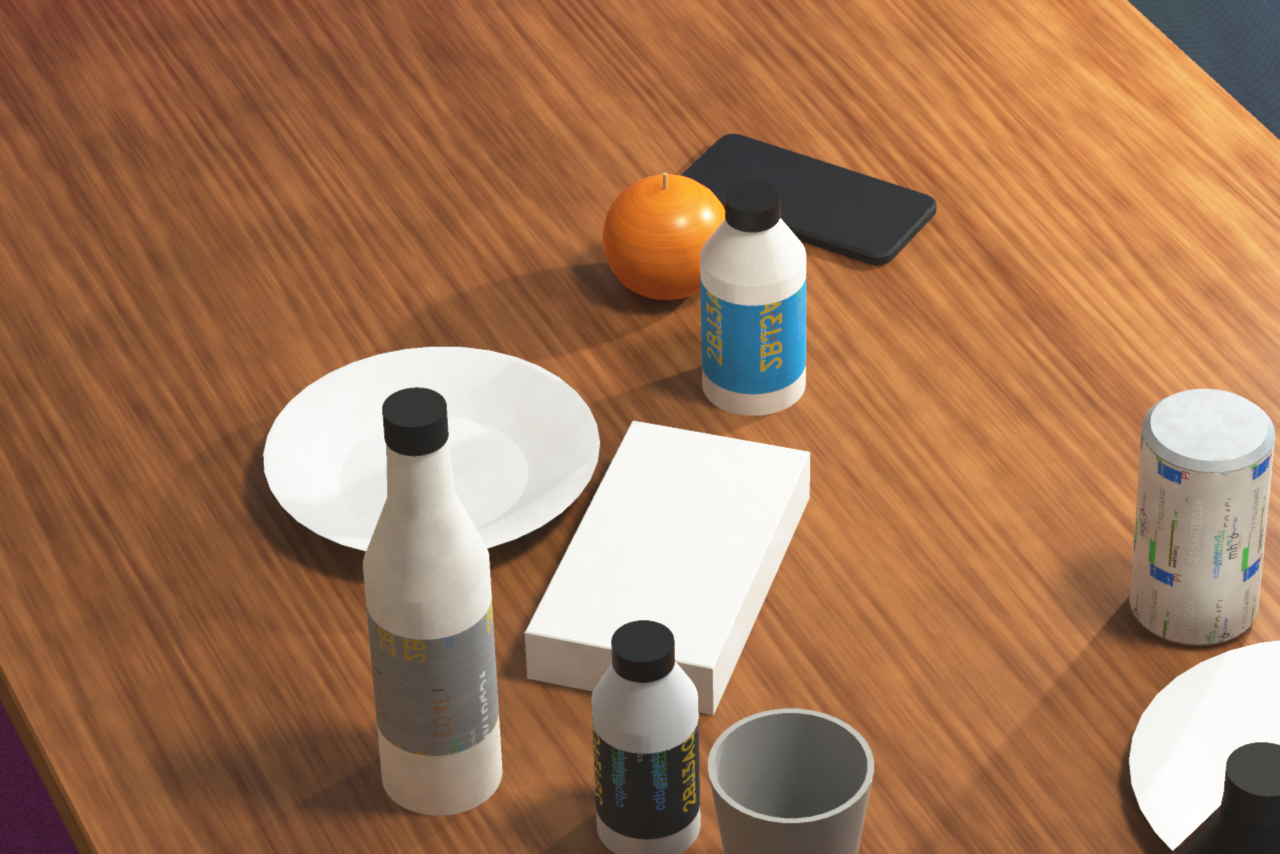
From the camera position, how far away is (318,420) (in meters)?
2.140

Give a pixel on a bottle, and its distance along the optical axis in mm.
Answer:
(430, 622), 1837 mm

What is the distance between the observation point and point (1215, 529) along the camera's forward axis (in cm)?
194.6

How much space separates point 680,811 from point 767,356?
0.346 meters

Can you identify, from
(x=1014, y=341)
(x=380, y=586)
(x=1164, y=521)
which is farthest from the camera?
(x=1014, y=341)

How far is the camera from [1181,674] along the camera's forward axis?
1.961 meters

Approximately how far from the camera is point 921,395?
2169 millimetres

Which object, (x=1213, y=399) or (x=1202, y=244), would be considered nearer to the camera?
(x=1213, y=399)

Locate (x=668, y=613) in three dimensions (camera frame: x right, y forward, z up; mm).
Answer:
(14, 1980, -95)

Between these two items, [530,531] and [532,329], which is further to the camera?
[532,329]

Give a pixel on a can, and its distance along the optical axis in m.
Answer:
[1201,516], 1.941 m

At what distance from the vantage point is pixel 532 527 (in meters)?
2.051

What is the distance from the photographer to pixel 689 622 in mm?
1974

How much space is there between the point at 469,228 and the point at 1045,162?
349mm

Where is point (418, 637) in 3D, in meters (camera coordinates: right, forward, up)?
(-0.105, 1.843, -0.099)

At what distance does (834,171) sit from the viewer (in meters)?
2.328

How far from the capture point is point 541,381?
2.153m

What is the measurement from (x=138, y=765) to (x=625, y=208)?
1.518 feet

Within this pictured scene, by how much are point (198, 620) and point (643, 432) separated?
0.259 meters
